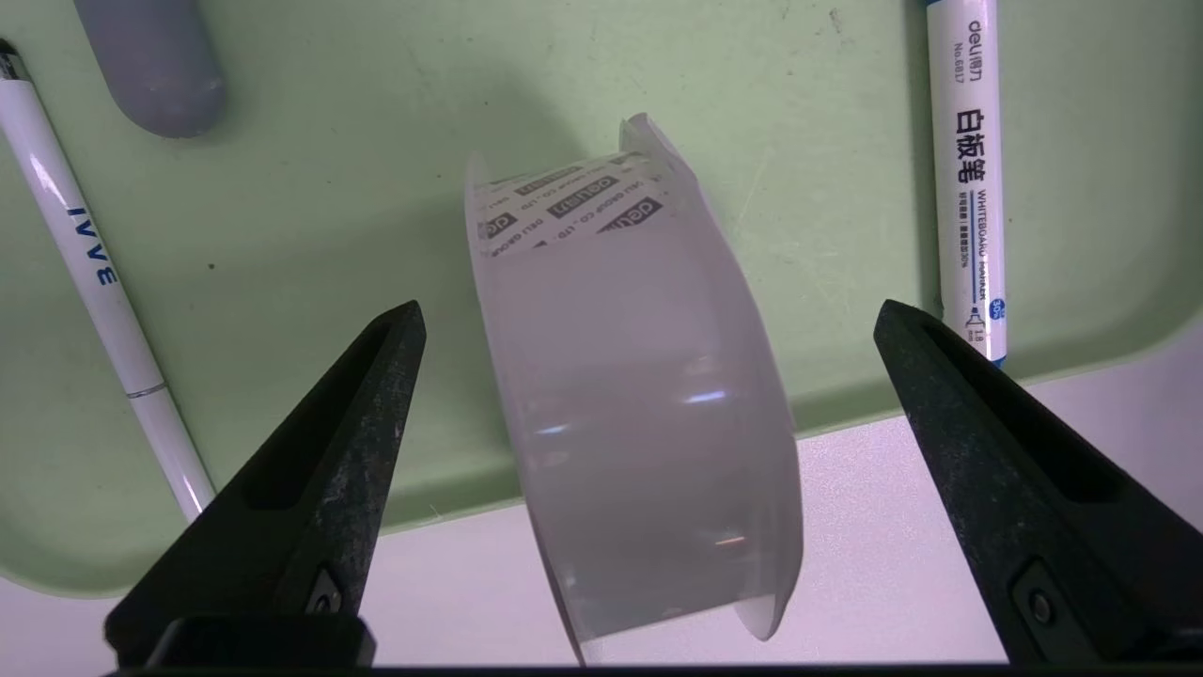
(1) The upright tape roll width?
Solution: It's about 4 cm across.
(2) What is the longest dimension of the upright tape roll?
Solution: Maybe 8 cm.
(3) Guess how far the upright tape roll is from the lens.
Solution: The camera is 8 cm from the upright tape roll.
